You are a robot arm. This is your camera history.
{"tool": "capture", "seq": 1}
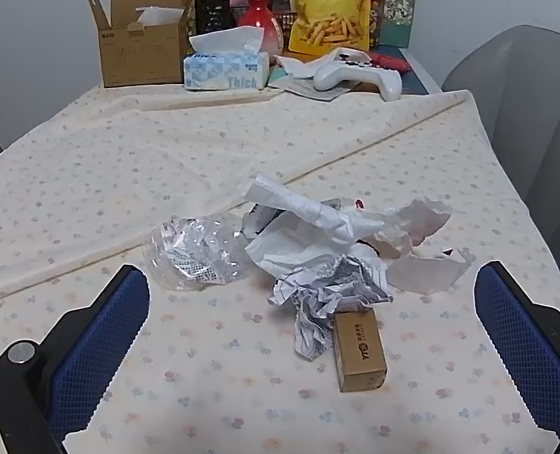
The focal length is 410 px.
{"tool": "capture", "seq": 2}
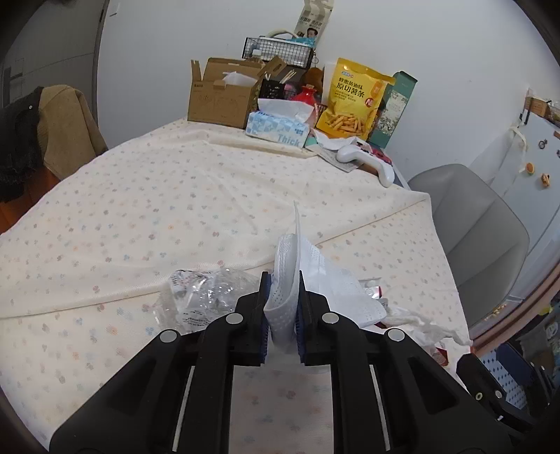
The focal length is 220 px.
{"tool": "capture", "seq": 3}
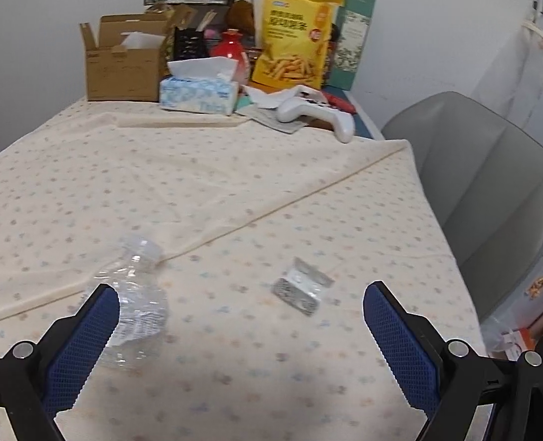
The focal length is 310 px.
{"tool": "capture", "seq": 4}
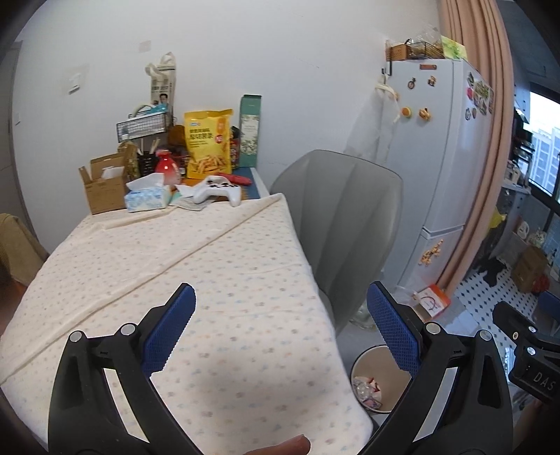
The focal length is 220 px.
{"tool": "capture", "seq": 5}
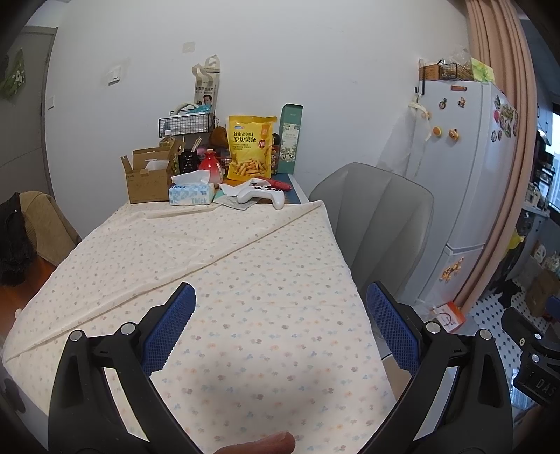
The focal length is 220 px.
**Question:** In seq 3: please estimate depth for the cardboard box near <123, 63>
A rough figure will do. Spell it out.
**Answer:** forty-nine centimetres

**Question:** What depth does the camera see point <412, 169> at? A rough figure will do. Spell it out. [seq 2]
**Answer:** eighty-eight centimetres

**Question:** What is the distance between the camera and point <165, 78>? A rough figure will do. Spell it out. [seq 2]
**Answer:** eighty-one centimetres

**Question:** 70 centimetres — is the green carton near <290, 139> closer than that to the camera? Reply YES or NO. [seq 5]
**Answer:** NO

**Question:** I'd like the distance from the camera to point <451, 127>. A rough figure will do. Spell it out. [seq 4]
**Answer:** sixty-three centimetres

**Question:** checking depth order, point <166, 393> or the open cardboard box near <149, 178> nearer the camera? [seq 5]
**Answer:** point <166, 393>

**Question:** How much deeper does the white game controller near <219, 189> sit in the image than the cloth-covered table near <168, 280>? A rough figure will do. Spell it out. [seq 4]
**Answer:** twenty-eight centimetres

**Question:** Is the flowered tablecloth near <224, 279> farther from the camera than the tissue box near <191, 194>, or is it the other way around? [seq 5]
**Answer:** the tissue box

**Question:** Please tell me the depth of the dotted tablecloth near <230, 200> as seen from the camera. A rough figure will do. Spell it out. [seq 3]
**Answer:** thirty-five centimetres

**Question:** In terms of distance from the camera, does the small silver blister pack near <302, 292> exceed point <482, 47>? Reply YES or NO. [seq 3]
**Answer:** NO

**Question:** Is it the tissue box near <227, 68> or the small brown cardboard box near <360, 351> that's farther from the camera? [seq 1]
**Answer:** the tissue box

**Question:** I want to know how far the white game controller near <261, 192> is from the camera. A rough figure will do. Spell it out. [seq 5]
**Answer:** sixty-eight centimetres

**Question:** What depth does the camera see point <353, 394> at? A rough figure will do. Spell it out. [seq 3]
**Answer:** twenty-one centimetres

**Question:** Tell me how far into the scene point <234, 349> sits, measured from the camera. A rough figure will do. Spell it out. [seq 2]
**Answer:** six centimetres

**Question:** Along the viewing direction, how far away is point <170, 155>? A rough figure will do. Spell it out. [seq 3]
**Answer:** thirty-nine centimetres

